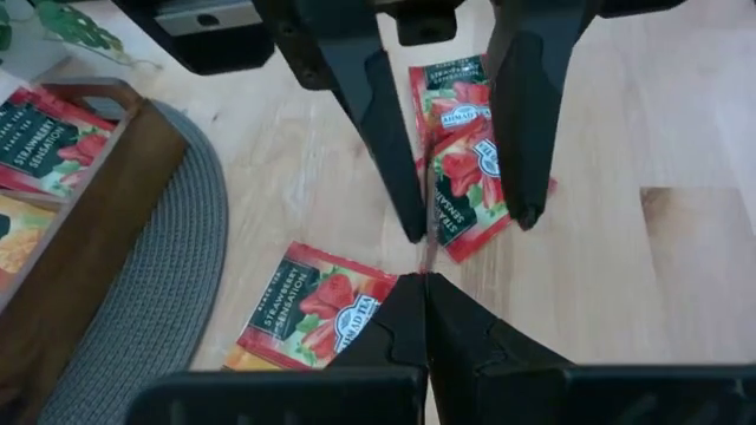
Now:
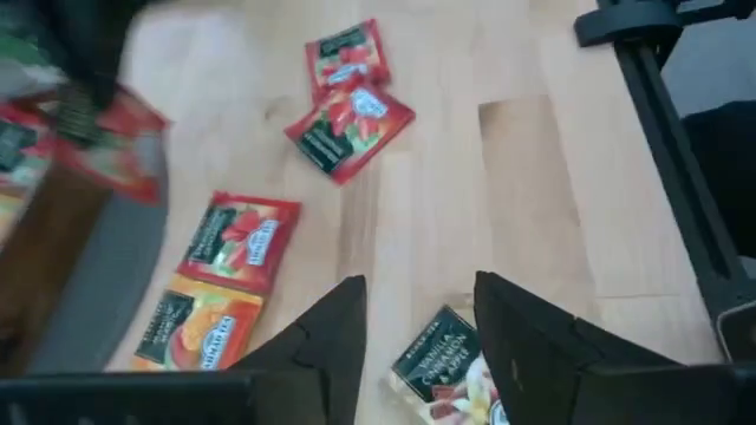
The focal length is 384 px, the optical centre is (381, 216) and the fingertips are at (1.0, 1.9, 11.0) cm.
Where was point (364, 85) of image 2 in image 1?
[490, 137]
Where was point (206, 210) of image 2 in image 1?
[279, 264]
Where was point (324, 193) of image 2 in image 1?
[437, 269]
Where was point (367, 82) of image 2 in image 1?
[494, 134]
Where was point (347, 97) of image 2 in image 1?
[470, 149]
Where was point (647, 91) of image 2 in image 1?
out of view
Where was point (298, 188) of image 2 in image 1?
[400, 257]
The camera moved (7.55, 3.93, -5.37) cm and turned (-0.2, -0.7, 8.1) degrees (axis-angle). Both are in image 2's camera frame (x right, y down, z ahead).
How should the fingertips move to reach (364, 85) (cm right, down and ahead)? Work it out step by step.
Match in image 1: (490, 137)
Lens distortion: small
Without the rotation = (490, 137) rotated by (0.2, 0.7, -8.1) degrees = (483, 120)
Disparity in x = 483 - 364 = 119 px
Pixels from centre = 483 - 381 = 102 px
Depth = (focal length * move right - pixels from centre * move ahead) / disparity = (384 * 7.55 - 102 * (-5.37)) / 119 = (2899.2 - (-547.74)) / 119 = 3446.94 / 119 = 29.0 cm
Right of the camera = (x - centre x) * depth / focal length = (364 - 381) * 29.0 / 384 = -1.3 cm
Down from the camera = (y - centre y) * depth / focal length = (85 - 216) * 29.0 / 384 = -9.9 cm
Offset = (right, down, depth) - fingertips = (-1.3, -9.9, 29.0) - (1.0, 1.9, 11.0) = (-2.3, -11.8, 18.0) cm
Between the fingers? no
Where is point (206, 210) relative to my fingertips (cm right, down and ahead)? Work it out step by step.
Match in image 1: (279, 264)
Lens distortion: small
Without the rotation = (279, 264) rotated by (0.2, 0.7, -8.1) degrees = (292, 276)
Disparity in x = 292 - 206 = 86 px
Pixels from centre = 292 - 381 = -89 px
Depth = (focal length * move right - pixels from centre * move ahead) / disparity = (384 * 7.55 - (-89) * (-5.37)) / 86 = (2899.2 - 477.93) / 86 = 2421.27 / 86 = 28.2 cm
Right of the camera = (x - centre x) * depth / focal length = (206 - 381) * 28.2 / 384 = -12.9 cm
Down from the camera = (y - centre y) * depth / focal length = (210 - 216) * 28.2 / 384 = -0.4 cm
Offset = (right, down, depth) - fingertips = (-12.9, -0.4, 28.2) - (1.0, 1.9, 11.0) = (-13.9, -2.3, 17.2) cm
Between the fingers? no
